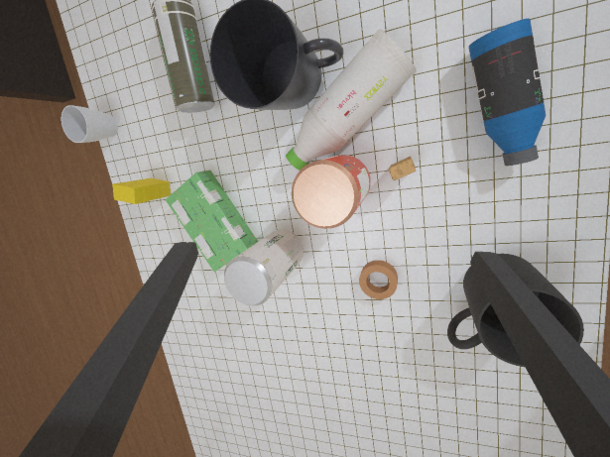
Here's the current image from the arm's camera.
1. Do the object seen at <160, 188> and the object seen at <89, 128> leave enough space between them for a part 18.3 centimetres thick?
No.
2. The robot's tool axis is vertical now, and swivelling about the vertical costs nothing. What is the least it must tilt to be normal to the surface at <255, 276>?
0 degrees.
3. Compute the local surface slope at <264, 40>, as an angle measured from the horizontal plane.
84 degrees.
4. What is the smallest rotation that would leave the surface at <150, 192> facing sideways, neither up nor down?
0 degrees.
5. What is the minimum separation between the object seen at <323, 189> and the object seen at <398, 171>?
2.9 centimetres.
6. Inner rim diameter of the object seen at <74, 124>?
5.3 centimetres.
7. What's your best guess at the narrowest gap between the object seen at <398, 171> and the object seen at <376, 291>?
12.2 centimetres.
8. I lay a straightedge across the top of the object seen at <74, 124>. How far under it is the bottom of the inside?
5.4 centimetres.
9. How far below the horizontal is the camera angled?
65 degrees.
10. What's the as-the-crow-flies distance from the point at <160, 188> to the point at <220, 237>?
13.7 centimetres.
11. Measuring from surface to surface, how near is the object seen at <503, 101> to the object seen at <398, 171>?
7.9 centimetres.
